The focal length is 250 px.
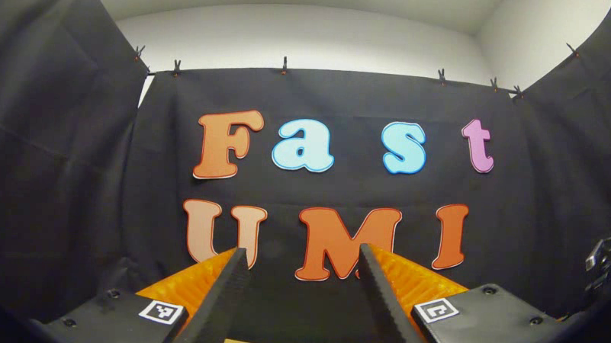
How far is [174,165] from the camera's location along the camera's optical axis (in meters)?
0.840

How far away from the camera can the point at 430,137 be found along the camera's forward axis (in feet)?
2.698

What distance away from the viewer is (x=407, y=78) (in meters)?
0.898

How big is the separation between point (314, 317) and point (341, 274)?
0.695 ft

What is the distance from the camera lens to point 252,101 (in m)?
0.890

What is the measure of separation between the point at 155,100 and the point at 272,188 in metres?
0.679

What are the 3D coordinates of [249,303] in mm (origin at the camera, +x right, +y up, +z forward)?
(-184, -527, 712)

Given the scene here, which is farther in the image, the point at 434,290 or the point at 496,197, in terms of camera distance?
the point at 496,197

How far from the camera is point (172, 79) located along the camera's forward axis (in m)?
0.928

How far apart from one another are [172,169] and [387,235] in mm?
807

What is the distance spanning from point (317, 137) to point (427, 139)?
0.413 meters

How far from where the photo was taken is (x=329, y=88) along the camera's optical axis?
0.895 m

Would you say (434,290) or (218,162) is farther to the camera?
(218,162)

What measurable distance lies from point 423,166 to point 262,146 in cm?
57.9

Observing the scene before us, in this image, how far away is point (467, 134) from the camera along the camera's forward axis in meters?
0.816

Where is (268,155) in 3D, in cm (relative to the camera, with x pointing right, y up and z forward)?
(-12.8, 6.2, 82.4)

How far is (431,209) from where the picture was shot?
29.86 inches

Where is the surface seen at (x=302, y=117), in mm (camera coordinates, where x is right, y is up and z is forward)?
(-11, 220, 862)

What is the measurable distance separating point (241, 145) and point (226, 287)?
768 mm

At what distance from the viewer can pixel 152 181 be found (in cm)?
79.4
